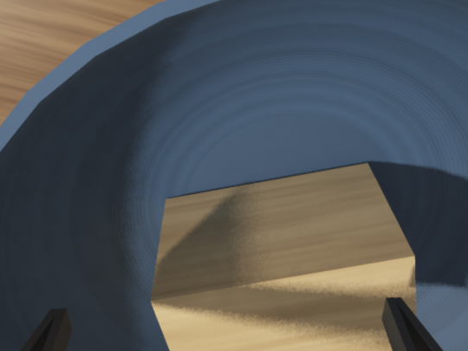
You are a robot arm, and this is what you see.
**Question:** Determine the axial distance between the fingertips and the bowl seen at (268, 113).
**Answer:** The bowl seen at (268, 113): 5.5 cm.

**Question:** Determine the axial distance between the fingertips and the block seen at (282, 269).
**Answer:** The block seen at (282, 269): 1.4 cm.

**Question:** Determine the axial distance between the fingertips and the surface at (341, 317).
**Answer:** The surface at (341, 317): 1.1 cm.

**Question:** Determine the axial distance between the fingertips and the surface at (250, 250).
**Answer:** The surface at (250, 250): 2.3 cm.

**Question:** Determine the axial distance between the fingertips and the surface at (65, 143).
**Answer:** The surface at (65, 143): 3.2 cm.

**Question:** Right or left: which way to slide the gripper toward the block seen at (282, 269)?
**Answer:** For the block seen at (282, 269), it's right.

